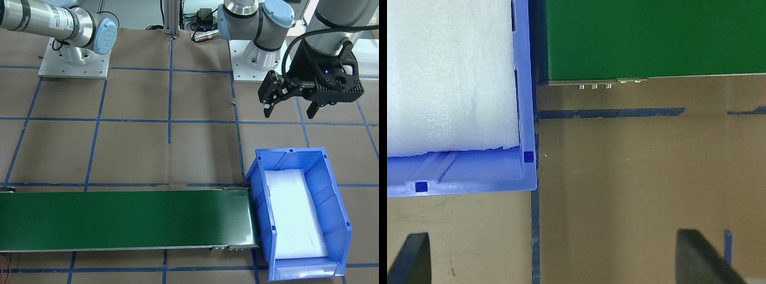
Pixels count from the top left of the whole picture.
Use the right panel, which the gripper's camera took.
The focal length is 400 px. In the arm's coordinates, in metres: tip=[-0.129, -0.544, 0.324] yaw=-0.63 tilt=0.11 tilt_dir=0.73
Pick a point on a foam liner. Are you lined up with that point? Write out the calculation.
Foam liner: at (438, 35)
Going straight down, the gripper lands at: (530, 161)
Gap right in the picture ≈ -0.096 m
Gap up in the picture ≈ 0.128 m
Picture right, in the arm's axes = (cos(yaw), sin(yaw)) = (cos(-0.63), sin(-0.63)) = (0.808, -0.589)
Picture up, in the arm's axes = (-sin(yaw), cos(yaw)) = (0.589, 0.808)
Move = gap right × picture right + gap up × picture up = -0.096 × (0.808, -0.589) + 0.128 × (0.589, 0.808) = (-0.002, 0.160) m
New position = tip + move = (-0.129, -0.544) + (-0.002, 0.160) = (-0.131, -0.384) m
Distance to move = √((-0.002)² + 0.160²) = 0.160 m
Lined up (within 0.02 m)? 0.160 ≥ 0.02, so no
